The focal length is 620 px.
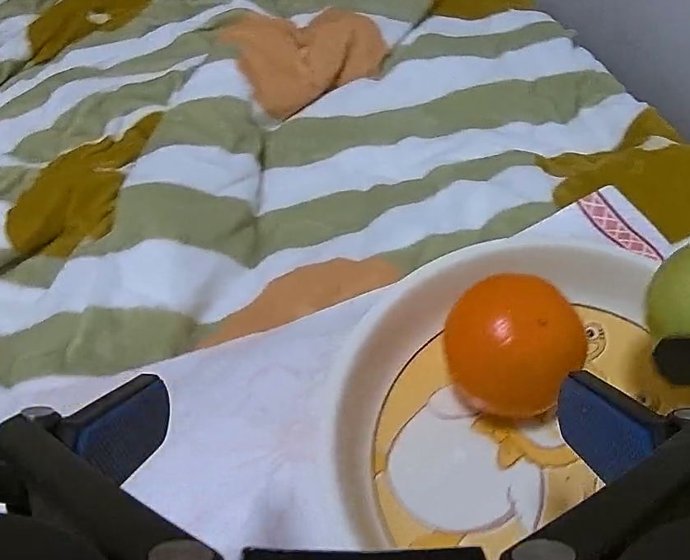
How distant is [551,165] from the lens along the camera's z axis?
591mm

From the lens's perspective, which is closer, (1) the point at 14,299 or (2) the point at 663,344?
(2) the point at 663,344

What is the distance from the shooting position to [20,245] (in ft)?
1.854

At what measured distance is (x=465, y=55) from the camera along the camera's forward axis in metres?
0.761

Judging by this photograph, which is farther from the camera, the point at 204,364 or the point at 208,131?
the point at 208,131

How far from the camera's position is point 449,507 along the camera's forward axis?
8.91 inches

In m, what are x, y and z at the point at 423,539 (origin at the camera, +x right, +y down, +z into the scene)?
(0.029, 0.099, 0.218)

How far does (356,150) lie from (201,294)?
0.264 m

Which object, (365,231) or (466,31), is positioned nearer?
(365,231)

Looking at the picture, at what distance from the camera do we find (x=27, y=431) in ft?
0.305

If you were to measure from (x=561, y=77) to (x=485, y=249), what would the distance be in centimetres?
54.9

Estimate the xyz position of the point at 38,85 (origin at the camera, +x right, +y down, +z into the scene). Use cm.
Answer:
(-43.3, -26.6, 75.6)

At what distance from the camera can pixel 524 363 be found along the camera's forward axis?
224 mm

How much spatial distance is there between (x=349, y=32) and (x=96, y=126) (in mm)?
349

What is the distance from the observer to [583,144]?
0.646 meters

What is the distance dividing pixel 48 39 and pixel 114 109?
11.21 inches

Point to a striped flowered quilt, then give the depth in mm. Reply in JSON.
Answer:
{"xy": [165, 160], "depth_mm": 591}

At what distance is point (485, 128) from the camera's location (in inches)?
26.49
